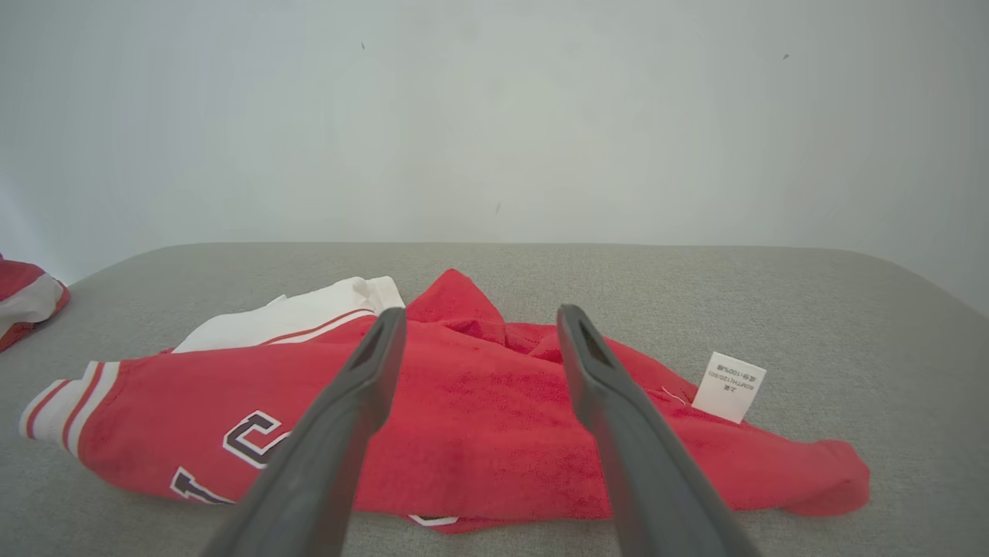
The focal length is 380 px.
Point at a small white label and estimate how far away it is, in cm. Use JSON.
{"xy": [732, 377], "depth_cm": 19.2}
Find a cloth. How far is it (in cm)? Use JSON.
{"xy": [173, 420], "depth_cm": 19.5}
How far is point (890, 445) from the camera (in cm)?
19.7
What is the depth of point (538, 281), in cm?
36.4
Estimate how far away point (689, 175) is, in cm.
55.4
